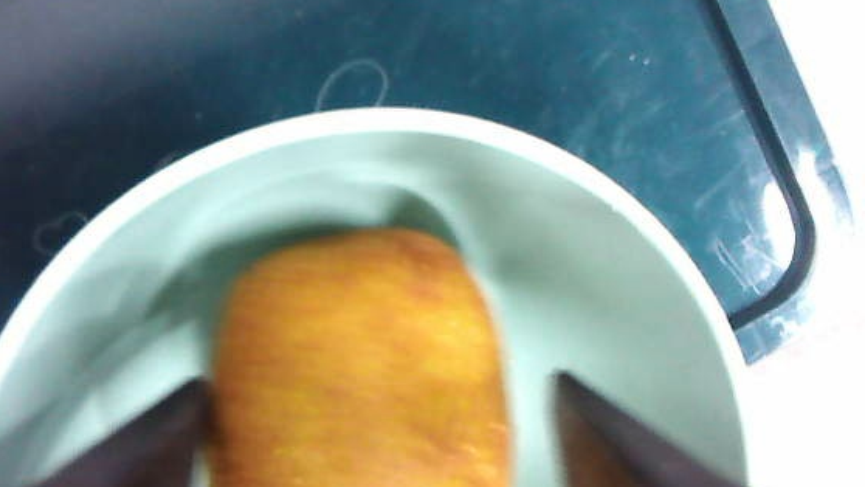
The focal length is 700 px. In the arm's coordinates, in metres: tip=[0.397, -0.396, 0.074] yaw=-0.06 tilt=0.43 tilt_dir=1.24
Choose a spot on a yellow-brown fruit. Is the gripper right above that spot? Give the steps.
Yellow-brown fruit: at (361, 411)
Where the gripper would land: (386, 393)
Offset right in the image ≈ -0.005 m
Offset up in the image ≈ -0.002 m
Image right, in the arm's axes = (cos(yaw), sin(yaw)) = (cos(-0.06), sin(-0.06)) = (0.998, -0.060)
Image up, in the arm's axes = (-sin(yaw), cos(yaw)) = (0.060, 0.998)
Move = offset right · image right + offset up · image up = -0.005 · (0.998, -0.060) + (-0.002) · (0.060, 0.998) = (-0.005, -0.002) m
New position = tip + move = (0.397, -0.396) + (-0.005, -0.002) = (0.392, -0.398) m
Distance to move = √((-0.005)² + (-0.002)²) = 0.005 m
Lined up (within 0.02 m)? 0.005 < 0.02, so yes
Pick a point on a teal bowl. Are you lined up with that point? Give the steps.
Teal bowl: at (648, 317)
Where the gripper would land: (386, 393)
Offset right in the image ≈ 0.047 m
Offset up in the image ≈ 0.013 m
Image right, in the arm's axes = (cos(yaw), sin(yaw)) = (cos(-0.06), sin(-0.06)) = (0.998, -0.060)
Image up, in the arm's axes = (-sin(yaw), cos(yaw)) = (0.060, 0.998)
Move = offset right · image right + offset up · image up = 0.047 · (0.998, -0.060) + 0.013 · (0.060, 0.998) = (0.048, 0.010) m
New position = tip + move = (0.397, -0.396) + (0.048, 0.010) = (0.445, -0.386) m
Distance to move = √(0.048² + 0.010²) = 0.049 m
Lined up (within 0.02 m)? 0.049 ≥ 0.02, so no
